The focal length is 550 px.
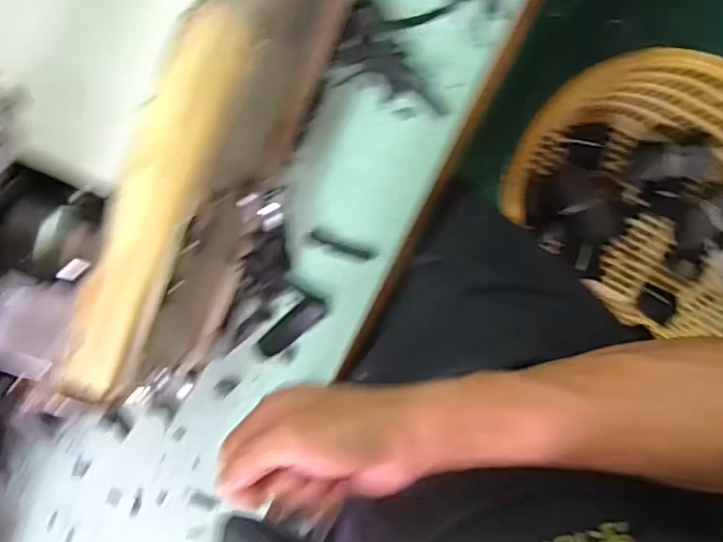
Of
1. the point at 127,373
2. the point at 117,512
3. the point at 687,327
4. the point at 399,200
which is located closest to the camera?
the point at 127,373

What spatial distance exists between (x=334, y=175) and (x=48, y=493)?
14.95 inches

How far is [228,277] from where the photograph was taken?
448mm

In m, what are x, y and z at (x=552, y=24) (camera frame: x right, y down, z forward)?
(0.402, -0.524, 1.168)

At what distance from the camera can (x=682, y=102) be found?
100.5 cm

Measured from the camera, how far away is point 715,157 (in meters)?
1.128

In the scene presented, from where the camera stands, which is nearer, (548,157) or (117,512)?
(117,512)

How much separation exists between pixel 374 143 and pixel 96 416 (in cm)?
33.5

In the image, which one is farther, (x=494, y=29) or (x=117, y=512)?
(x=117, y=512)

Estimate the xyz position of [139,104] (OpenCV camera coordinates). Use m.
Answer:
(-0.124, -0.093, 0.300)

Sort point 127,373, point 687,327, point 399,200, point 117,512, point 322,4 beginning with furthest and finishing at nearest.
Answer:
point 687,327 → point 117,512 → point 399,200 → point 322,4 → point 127,373

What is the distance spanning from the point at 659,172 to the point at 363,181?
89.0 centimetres

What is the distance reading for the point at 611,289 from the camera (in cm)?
118.7

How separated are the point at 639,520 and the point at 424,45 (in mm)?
370

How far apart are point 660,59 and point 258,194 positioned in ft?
2.583

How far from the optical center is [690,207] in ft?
3.723

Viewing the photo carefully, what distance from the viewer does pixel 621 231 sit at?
1182 mm

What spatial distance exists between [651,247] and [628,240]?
4.5 cm

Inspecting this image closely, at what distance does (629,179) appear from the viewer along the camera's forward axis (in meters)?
1.115

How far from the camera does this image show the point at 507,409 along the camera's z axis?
0.315m

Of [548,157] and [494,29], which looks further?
[548,157]

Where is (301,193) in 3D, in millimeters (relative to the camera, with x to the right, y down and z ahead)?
(-49, -64, 446)

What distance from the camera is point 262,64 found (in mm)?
322
